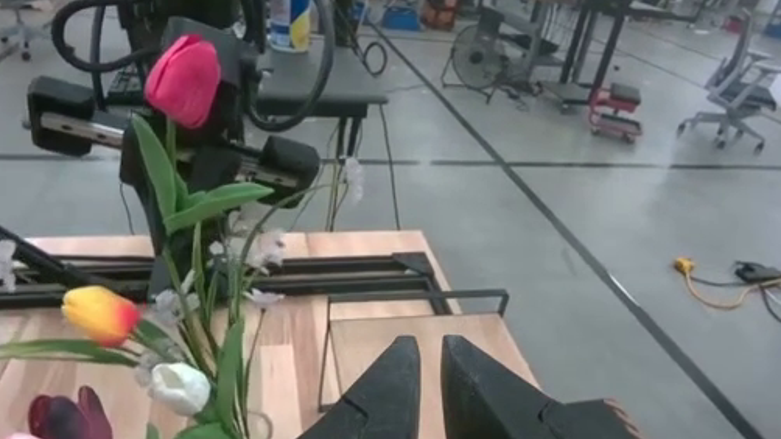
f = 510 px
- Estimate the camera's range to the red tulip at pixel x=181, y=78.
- around 0.271 metres
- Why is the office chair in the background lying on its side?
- The office chair isn't on its side; it is standing upright on its wheels.
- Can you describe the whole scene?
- A bunch of tulips with green leaves and small pale blossoms is on the left, in front of a light wooden table and black machinery. Dark gripper fingers reach in from the bottom edge. Behind them is a workshop-like space with a grey floor, a fan, an office chair, a red wheeled stool and some cables.
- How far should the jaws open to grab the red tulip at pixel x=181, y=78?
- around 0.038 metres
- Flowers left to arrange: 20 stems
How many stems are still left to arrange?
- There are 20 stems left to arrange.
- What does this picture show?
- Tulips in several colours stand by a wooden table with black robotic equipment behind them, in a large room with a grey floor.
